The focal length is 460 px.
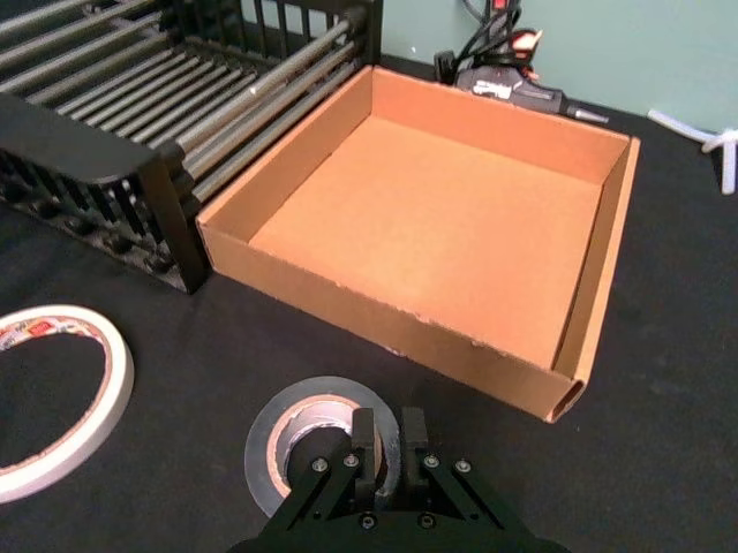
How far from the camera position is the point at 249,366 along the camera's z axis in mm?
225

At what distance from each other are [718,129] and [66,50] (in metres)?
0.528

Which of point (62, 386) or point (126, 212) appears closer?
point (62, 386)

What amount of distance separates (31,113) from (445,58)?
12.16 inches

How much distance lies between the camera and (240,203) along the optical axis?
25.6cm

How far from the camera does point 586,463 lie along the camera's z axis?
0.650 feet

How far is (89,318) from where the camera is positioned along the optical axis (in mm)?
228

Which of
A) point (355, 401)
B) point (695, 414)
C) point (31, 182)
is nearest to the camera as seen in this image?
point (355, 401)

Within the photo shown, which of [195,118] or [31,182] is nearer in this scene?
[31,182]

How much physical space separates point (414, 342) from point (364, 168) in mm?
159

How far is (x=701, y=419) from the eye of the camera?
0.697ft

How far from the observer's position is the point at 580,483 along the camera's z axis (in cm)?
19.3

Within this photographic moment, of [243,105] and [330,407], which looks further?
[243,105]

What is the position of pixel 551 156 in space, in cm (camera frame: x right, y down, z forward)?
(13.0, -9.2, 32.6)

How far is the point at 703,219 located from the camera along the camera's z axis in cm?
30.4

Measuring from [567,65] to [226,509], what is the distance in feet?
1.353

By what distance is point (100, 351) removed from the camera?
228 millimetres

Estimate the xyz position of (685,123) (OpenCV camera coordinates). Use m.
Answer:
(0.262, -0.133, 0.375)

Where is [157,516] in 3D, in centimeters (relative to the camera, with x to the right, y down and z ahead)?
(-8.6, 9.4, 18.1)

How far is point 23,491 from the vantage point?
0.596 feet

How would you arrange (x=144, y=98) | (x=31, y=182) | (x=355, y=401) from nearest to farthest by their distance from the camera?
(x=355, y=401), (x=31, y=182), (x=144, y=98)

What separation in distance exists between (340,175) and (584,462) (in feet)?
0.752

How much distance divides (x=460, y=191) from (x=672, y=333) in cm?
15.3
